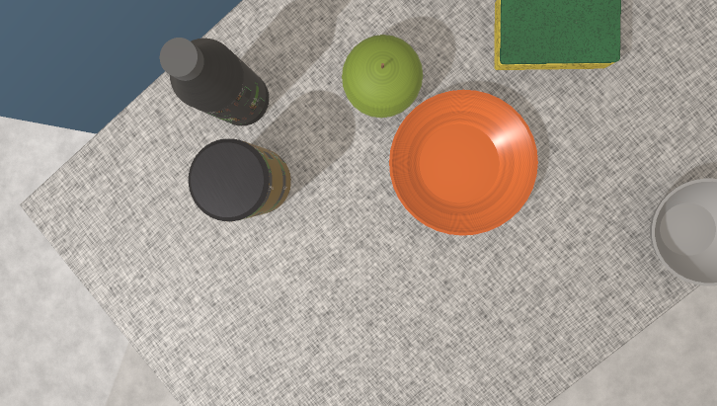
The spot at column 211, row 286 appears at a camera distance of 0.504 m.
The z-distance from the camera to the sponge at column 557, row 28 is 0.449 m.
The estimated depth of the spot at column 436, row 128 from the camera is 0.482 m.
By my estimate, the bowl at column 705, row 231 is 0.477 m from the camera.
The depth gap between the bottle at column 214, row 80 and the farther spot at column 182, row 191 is 0.139 m.
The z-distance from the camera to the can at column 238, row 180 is 0.386 m.
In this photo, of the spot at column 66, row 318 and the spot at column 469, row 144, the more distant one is the spot at column 66, row 318.
